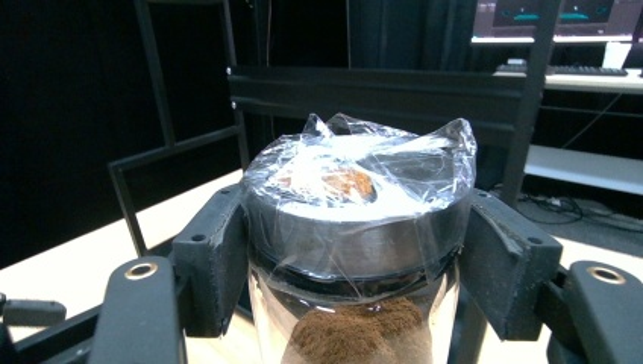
Prompt: closest to cam between point column 88, row 195 and the jar located at column 357, row 251?
Response: the jar located at column 357, row 251

Prompt: Determine the distance from point column 621, row 119 to the jar located at column 357, row 251.
Response: roughly 65.2 inches

Prompt: Say the depth of point column 94, row 170.
Response: roughly 43.7 inches

Prompt: What's the distance to point column 494, row 31 from the camera position?
Response: roughly 68.6 inches

